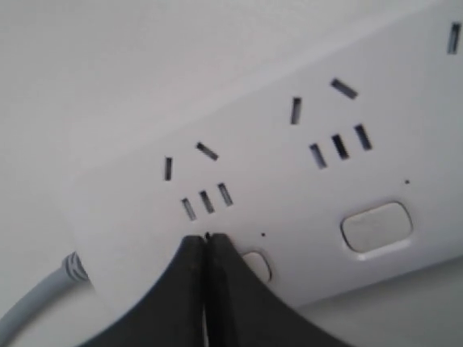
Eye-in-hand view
Please say whether the switch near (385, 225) is narrow enough for gripper fingers that open to 0.03 m.

yes

If the camera stays put, does the switch need to go right or left to end up horizontally centred?

left

Toward the power strip, does the switch need to move up or down in the image?

up

